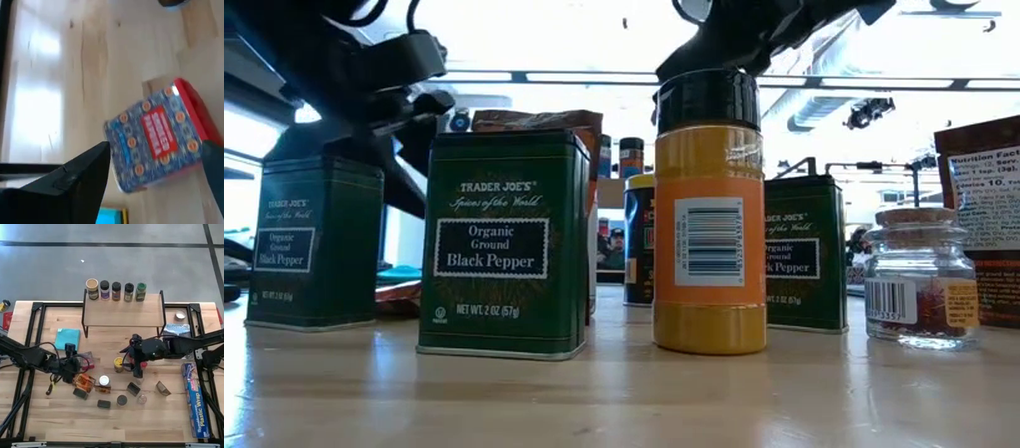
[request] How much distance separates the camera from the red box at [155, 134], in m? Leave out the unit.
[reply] 0.145
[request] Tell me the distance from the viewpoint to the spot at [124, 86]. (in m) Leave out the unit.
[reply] 0.235
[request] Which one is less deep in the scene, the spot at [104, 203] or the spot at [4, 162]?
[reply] spot at [104, 203]
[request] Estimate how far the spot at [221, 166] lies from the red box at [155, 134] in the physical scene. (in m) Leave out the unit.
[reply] 0.067
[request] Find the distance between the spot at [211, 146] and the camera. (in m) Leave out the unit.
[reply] 0.090
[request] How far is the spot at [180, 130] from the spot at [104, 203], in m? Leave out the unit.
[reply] 0.132
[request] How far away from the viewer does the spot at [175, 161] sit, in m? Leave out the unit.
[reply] 0.133
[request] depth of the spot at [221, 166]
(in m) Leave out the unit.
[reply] 0.080
